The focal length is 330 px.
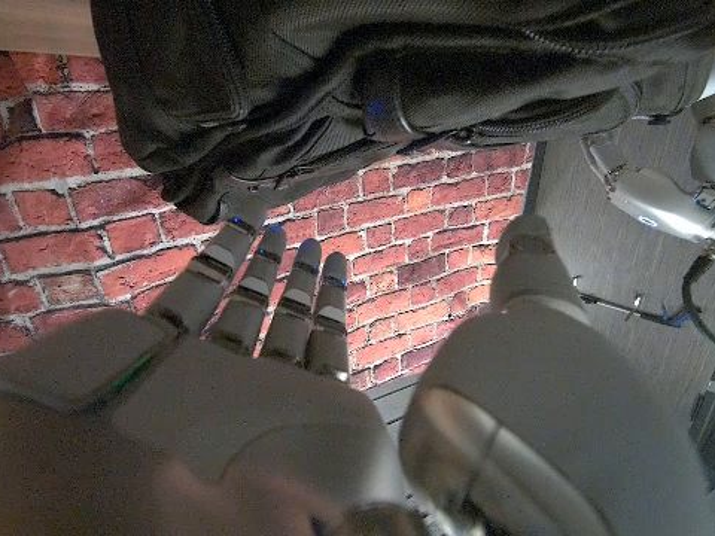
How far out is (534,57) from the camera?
0.131 metres

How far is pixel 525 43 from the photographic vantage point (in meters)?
0.119

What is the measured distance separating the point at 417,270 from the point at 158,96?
0.897m

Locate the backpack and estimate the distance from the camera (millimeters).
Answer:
[408,75], 150 millimeters

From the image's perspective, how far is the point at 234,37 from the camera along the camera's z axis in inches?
5.86

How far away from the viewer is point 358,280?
938 mm

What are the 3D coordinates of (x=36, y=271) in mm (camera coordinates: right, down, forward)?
(-580, 6, 543)

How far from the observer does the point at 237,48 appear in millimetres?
152

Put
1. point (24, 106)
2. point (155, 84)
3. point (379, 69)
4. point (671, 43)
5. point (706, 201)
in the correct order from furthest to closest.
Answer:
1. point (24, 106)
2. point (706, 201)
3. point (155, 84)
4. point (379, 69)
5. point (671, 43)

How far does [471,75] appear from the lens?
0.140 metres

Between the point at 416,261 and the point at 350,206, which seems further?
the point at 416,261

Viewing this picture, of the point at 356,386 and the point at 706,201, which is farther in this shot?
the point at 356,386

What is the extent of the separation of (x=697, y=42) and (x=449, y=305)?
104.9 centimetres

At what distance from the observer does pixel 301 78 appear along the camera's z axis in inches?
6.76

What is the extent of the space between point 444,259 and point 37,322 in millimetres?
1022

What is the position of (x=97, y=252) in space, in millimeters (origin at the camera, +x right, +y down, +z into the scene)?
(-472, -26, 558)

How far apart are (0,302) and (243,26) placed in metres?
0.743

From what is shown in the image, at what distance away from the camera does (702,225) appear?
1.359 ft
